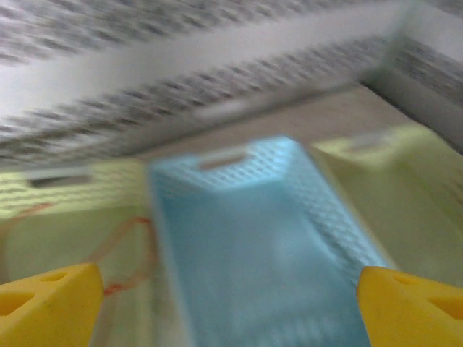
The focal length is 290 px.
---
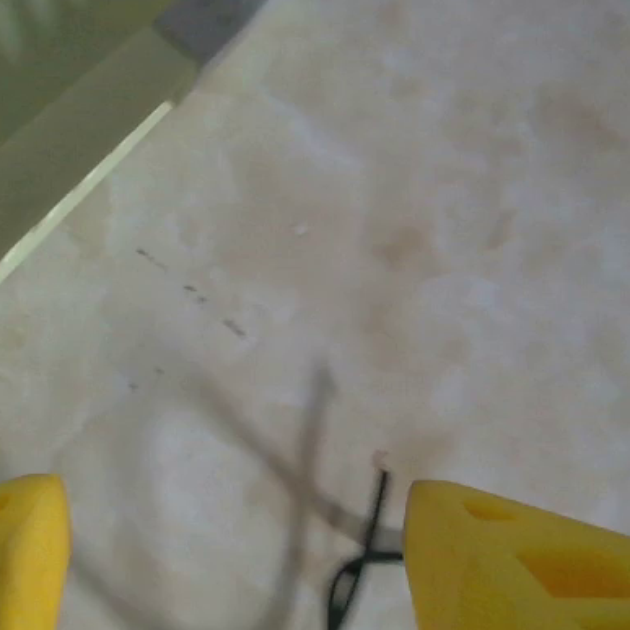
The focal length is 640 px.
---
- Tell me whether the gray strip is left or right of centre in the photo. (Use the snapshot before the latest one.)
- Left
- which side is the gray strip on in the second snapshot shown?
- Left
